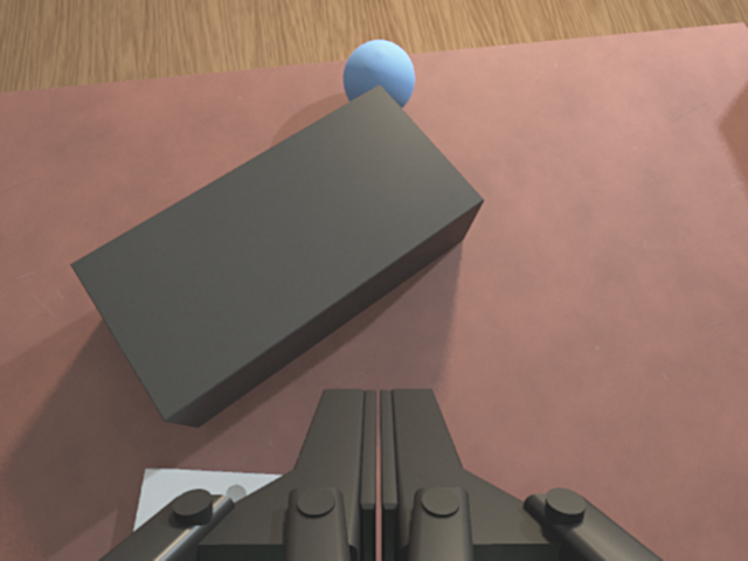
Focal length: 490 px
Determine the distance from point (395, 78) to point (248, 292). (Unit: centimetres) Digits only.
19.6

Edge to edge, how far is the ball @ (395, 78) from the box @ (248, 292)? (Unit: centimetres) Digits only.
0.6

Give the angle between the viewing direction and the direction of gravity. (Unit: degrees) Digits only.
20

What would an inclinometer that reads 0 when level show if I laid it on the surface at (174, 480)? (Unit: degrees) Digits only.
0

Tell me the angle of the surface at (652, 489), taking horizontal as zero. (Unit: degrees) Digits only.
0

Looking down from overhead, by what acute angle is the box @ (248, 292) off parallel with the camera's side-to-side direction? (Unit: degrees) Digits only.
37

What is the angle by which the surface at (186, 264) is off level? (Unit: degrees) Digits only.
0

